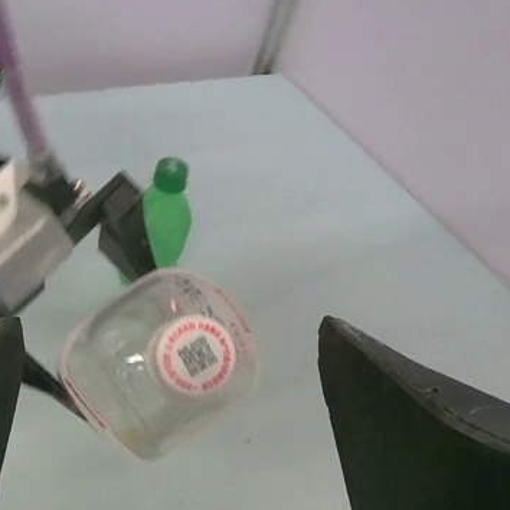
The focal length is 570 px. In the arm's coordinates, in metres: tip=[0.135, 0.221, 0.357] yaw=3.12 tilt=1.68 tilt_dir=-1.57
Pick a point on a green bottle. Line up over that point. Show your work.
Green bottle: pixel (166, 234)
Spot straight below the gripper: below the picture
Error right in the picture ≈ 0.033 m
Error up in the picture ≈ 0.305 m
Picture right, in the arm's axes = (cos(yaw), sin(yaw)) = (cos(3.12), sin(3.12)) = (-1.000, 0.022)
Picture up, in the arm's axes = (-sin(yaw), cos(yaw)) = (-0.022, -1.000)
Move = error right × picture right + error up × picture up = 0.033 × (-1.000, 0.022) + 0.305 × (-0.022, -1.000) = (-0.040, -0.304) m
Goal = tip + move = (0.135, 0.221) + (-0.040, -0.304) = (0.095, -0.083) m
Distance to move = √((-0.040)² + (-0.304)²) = 0.307 m
Lined up before the move (within 0.02 m)? 0.307 ≥ 0.02, so no
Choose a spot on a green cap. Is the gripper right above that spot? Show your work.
Green cap: pixel (170, 173)
Spot straight below the gripper: below the picture
Error right in the picture ≈ 0.027 m
Error up in the picture ≈ 0.315 m
Picture right, in the arm's axes = (cos(yaw), sin(yaw)) = (cos(3.12), sin(3.12)) = (-1.000, 0.022)
Picture up, in the arm's axes = (-sin(yaw), cos(yaw)) = (-0.022, -1.000)
Move = error right × picture right + error up × picture up = 0.027 × (-1.000, 0.022) + 0.315 × (-0.022, -1.000) = (-0.034, -0.314) m
Goal = tip + move = (0.135, 0.221) + (-0.034, -0.314) = (0.101, -0.093) m
Distance to move = √((-0.034)² + (-0.314)²) = 0.316 m
Lined up (within 0.02 m)? 0.316 ≥ 0.02, so no
